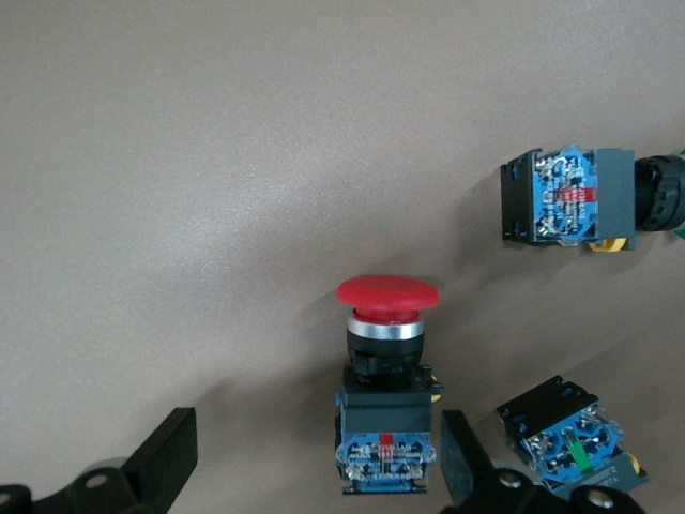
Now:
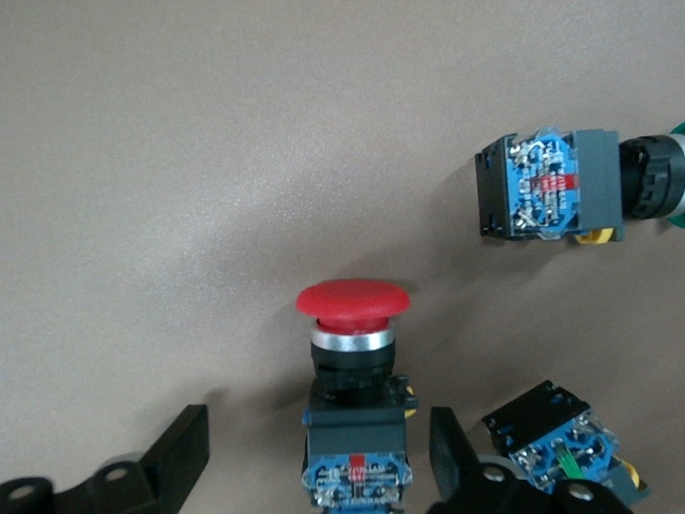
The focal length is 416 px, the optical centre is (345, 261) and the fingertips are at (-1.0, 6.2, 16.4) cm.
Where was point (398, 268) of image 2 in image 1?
[426, 266]
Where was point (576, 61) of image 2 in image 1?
[596, 84]
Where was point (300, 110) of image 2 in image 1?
[342, 118]
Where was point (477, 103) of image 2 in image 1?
[504, 118]
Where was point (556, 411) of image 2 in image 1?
[566, 403]
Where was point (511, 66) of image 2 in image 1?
[536, 86]
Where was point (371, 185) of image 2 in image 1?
[405, 190]
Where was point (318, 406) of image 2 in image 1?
[353, 388]
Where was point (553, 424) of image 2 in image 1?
[564, 414]
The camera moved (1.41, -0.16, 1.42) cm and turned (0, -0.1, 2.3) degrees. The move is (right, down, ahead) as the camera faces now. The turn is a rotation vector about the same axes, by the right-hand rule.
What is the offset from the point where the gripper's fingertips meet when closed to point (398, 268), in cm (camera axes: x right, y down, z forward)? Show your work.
In image 1: (426, 266)
Lens distortion: small
Without the rotation = (426, 266) rotated by (0, 0.1, -2.3) degrees = (427, 263)
Parallax in x = 427 - 398 = 29 px
Pixels from centre = 427 - 345 = 82 px
Depth = (focal length · move right - pixels from centre · move ahead) / parallax = (416 · 1.41 - 82 · 1.42) / 29 = (586.56 - 116.44) / 29 = 470.12 / 29 = 16.2 cm
Right of the camera = (x - centre x) · depth / focal length = (398 - 345) · 16.2 / 416 = 2.1 cm
Down from the camera = (y - centre y) · depth / focal length = (268 - 261) · 16.2 / 416 = 0.3 cm
From the fingertips = (right, down, depth) - fingertips = (2.1, 0.3, 16.2) - (-1.0, 6.2, 16.4) = (3.1, -5.9, -0.2) cm
Between the fingers? no
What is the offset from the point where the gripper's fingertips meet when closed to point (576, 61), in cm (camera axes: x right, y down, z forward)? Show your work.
In image 1: (596, 84)
Lens distortion: small
Without the rotation = (596, 84) rotated by (0, 0.1, -2.3) degrees = (590, 74)
Parallax in x = 590 - 576 = 14 px
Pixels from centre = 590 - 345 = 245 px
Depth = (focal length · move right - pixels from centre · move ahead) / parallax = (416 · 1.41 - 245 · 1.42) / 14 = (586.56 - 347.9) / 14 = 238.66 / 14 = 17.0 cm
Right of the camera = (x - centre x) · depth / focal length = (576 - 345) · 17.0 / 416 = 9.4 cm
Down from the camera = (y - centre y) · depth / focal length = (61 - 261) · 17.0 / 416 = -8.2 cm
From the fingertips = (right, down, depth) - fingertips = (9.4, -8.2, 17.0) - (-1.0, 6.2, 16.4) = (10.4, -14.4, 0.6) cm
Between the fingers? no
